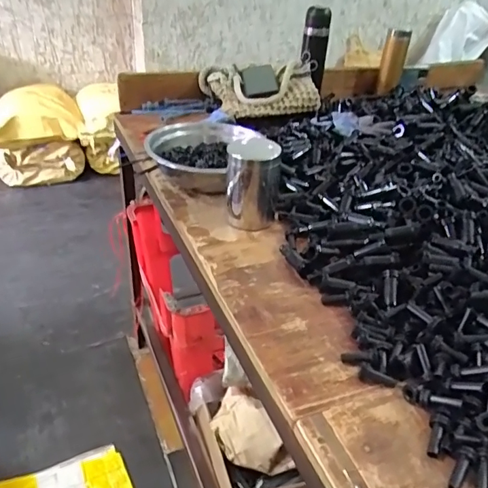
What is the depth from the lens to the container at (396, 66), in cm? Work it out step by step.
Opposite edges: (400, 29), (384, 94)
Actual size parallel to the image plane ≈ 18.2 cm
Apparent size = sqrt((400 - 384)^2 + (94 - 29)^2) = 67 px
Focal length ≈ 470 px
Depth = focal length * actual size / apparent size = 470 * 18.2 / 67 = 127.7 cm
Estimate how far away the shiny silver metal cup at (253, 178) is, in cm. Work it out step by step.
Opposite edges: (254, 136), (252, 231)
Actual size parallel to the image plane ≈ 14.1 cm
Apparent size = sqrt((254 - 252)^2 + (231 - 136)^2) = 95 px
Depth = focal length * actual size / apparent size = 470 * 14.1 / 95 = 69.8 cm
